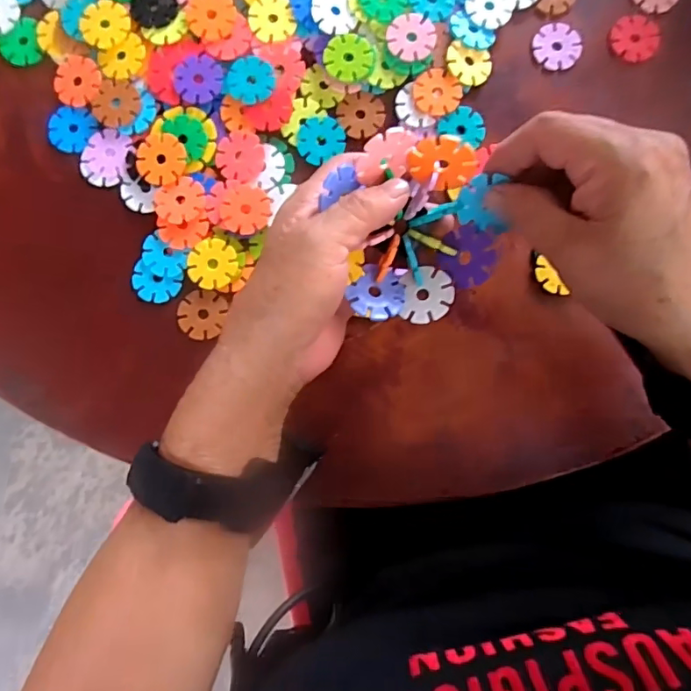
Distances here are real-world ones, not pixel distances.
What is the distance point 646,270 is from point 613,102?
20.6 cm

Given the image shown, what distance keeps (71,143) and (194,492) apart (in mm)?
256

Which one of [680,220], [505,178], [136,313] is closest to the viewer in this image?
[680,220]

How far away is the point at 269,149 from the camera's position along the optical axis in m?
0.341

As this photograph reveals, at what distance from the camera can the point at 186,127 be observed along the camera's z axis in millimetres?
337

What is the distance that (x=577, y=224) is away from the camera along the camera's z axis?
0.714 ft

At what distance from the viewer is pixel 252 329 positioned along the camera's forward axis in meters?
0.227

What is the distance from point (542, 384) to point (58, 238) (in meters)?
0.329

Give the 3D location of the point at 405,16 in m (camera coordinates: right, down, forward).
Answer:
(0.039, -0.216, 0.342)

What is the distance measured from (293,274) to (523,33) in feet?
0.862

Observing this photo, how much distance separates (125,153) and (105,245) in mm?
62

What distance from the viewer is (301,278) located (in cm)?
22.2

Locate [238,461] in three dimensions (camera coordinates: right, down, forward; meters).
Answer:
(-0.050, 0.054, 0.241)

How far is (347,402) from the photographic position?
337mm

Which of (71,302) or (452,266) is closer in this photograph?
(452,266)

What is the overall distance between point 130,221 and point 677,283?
30.6 centimetres

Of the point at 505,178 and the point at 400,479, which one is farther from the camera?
the point at 400,479

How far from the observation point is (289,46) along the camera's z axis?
1.117ft

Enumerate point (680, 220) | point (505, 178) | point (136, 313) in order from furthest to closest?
1. point (136, 313)
2. point (505, 178)
3. point (680, 220)

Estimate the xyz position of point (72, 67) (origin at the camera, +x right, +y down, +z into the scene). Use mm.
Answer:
(-180, -183, 341)

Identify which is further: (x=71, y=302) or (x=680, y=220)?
(x=71, y=302)

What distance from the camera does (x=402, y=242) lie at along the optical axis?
0.270 metres

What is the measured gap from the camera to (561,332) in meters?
0.340
